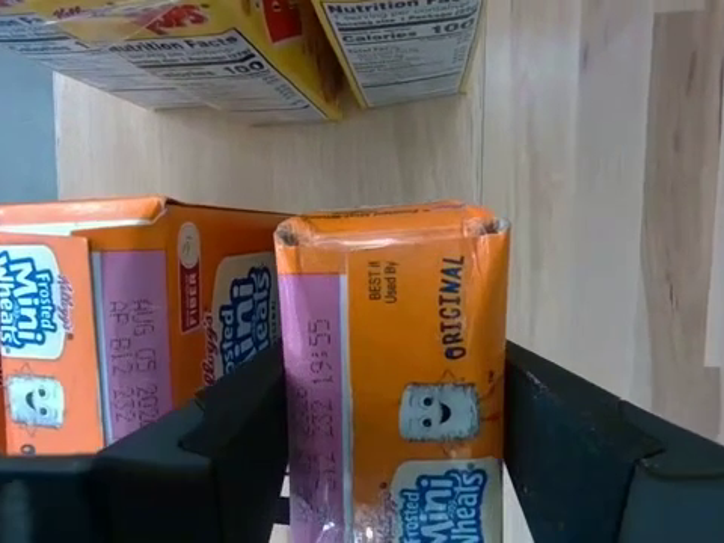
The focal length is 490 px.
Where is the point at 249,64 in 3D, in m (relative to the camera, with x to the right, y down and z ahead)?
(-0.030, -0.055, 0.129)

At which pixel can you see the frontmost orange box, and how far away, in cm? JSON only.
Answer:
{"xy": [394, 347], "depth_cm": 8.5}

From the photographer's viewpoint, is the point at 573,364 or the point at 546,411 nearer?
the point at 546,411

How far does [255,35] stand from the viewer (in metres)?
0.12

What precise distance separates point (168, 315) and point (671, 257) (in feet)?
1.11

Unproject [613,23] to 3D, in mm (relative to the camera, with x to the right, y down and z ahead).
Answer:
(165, -163, 322)

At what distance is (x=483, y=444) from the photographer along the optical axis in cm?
8.7

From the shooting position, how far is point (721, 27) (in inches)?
12.31

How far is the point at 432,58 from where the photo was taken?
0.15m

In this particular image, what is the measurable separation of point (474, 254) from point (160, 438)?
55mm

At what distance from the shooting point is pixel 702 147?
0.32 meters

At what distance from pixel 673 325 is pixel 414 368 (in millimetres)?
319

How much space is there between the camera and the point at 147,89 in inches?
7.15

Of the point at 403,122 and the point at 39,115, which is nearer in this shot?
the point at 403,122

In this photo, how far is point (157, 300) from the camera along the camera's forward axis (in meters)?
0.10

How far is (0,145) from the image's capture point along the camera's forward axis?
1372 millimetres

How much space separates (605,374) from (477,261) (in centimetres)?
30.9

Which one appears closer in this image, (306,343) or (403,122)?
(306,343)
